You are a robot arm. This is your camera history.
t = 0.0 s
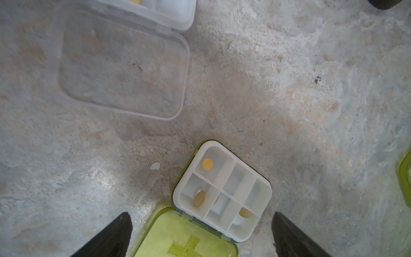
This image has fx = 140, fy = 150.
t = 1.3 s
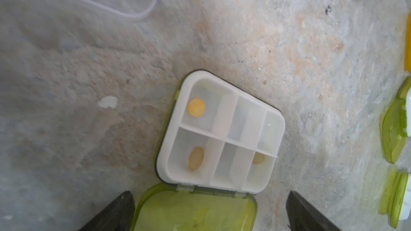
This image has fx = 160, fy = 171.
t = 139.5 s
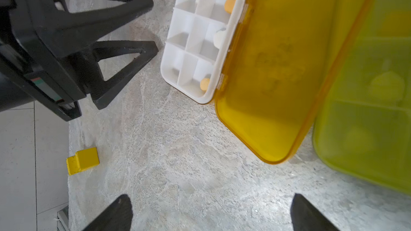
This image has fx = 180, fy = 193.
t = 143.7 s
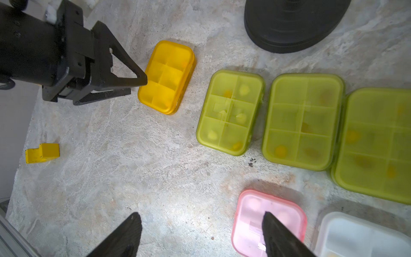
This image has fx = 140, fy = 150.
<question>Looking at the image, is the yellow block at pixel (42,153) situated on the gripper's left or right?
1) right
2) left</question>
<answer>2) left</answer>
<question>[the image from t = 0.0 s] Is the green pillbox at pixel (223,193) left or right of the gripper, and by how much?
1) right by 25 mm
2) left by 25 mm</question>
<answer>1) right by 25 mm</answer>
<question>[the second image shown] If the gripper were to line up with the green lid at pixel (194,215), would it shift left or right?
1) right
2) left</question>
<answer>2) left</answer>
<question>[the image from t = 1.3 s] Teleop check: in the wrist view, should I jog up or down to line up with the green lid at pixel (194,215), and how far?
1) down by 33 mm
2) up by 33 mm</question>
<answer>1) down by 33 mm</answer>
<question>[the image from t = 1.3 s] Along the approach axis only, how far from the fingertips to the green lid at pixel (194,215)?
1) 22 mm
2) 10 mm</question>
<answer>2) 10 mm</answer>
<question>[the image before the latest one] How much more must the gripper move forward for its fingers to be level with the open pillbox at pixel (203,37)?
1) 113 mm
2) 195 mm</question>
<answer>1) 113 mm</answer>
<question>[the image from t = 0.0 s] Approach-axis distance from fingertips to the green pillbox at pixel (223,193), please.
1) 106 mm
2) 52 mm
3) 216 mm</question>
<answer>2) 52 mm</answer>
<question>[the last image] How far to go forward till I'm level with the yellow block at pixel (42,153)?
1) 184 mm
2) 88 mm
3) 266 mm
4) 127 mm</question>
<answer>1) 184 mm</answer>
